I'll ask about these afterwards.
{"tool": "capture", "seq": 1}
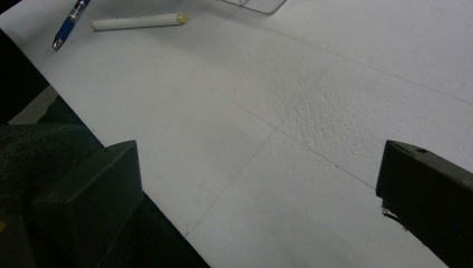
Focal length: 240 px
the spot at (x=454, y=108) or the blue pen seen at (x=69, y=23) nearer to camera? The spot at (x=454, y=108).
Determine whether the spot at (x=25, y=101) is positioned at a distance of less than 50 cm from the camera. No.
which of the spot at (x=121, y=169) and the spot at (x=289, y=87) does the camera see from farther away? The spot at (x=289, y=87).
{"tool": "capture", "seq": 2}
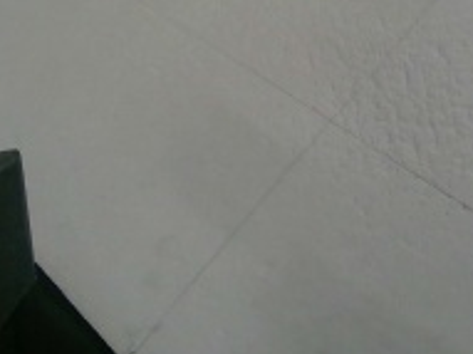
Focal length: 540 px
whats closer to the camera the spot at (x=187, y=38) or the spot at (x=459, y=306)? The spot at (x=459, y=306).
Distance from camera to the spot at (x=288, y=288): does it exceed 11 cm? Yes.
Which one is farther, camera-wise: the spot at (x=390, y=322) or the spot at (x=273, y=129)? The spot at (x=273, y=129).
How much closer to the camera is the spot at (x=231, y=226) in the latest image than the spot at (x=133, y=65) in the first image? 9.4 cm.
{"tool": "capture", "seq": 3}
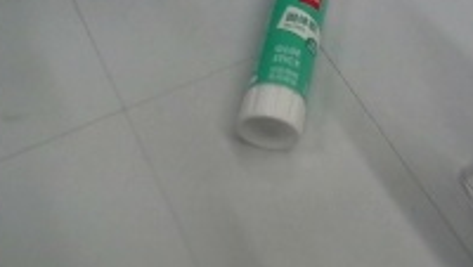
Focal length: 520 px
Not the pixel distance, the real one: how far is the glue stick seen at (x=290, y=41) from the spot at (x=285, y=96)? 2.5 cm.
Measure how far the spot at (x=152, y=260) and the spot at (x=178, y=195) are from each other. 2.9 cm.
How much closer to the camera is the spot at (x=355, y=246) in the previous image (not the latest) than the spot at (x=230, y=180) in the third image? 2.8 cm.
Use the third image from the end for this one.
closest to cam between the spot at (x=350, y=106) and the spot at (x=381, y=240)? The spot at (x=381, y=240).
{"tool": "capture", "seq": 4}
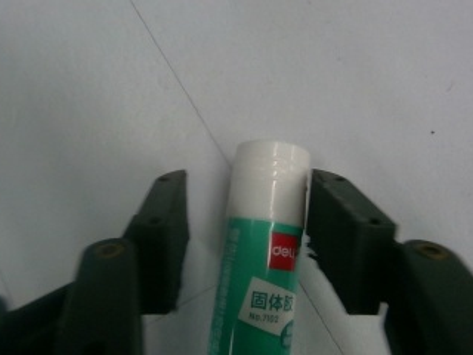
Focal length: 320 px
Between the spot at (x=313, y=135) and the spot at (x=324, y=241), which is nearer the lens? The spot at (x=324, y=241).
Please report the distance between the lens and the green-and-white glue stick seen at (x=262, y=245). 9.3 cm.
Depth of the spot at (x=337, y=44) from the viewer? 13.7 cm.
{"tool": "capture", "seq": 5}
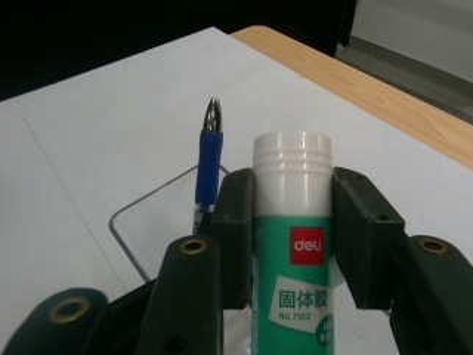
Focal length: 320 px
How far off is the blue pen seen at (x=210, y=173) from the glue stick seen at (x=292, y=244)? 9.3 cm.
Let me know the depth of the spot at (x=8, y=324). 22.5 cm.
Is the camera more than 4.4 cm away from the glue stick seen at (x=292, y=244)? Yes.
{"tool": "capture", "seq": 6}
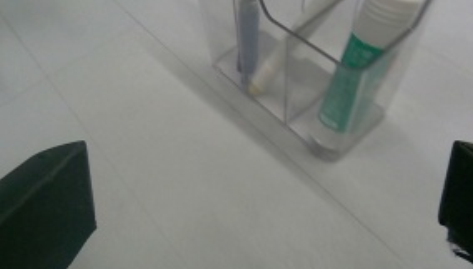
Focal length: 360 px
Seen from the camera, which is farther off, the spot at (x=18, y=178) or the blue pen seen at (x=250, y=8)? The blue pen seen at (x=250, y=8).
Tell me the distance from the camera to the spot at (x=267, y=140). 24.6 cm.
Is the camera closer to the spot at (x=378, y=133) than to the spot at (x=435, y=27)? Yes.
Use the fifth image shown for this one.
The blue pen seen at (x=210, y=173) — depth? 16.4 cm.
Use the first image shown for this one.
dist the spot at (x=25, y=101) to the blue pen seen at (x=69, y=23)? 97.4 cm.
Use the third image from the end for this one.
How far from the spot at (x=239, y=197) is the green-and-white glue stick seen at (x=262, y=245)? 1.6 cm.
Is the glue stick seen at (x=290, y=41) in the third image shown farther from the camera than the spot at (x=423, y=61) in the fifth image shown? No.
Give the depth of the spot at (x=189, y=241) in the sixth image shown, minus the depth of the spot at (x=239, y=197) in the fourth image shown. 11.4 cm.
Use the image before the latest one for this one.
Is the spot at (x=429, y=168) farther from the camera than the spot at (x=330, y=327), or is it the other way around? The spot at (x=429, y=168).
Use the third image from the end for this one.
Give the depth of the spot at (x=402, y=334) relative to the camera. 6.5 cm.
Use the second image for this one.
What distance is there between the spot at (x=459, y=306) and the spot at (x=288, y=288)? 5.2 cm.
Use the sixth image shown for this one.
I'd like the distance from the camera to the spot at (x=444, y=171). 22.3 cm.
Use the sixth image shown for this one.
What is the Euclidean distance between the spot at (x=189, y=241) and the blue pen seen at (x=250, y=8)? 13.6 cm.
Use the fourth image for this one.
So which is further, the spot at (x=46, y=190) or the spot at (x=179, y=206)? The spot at (x=46, y=190).
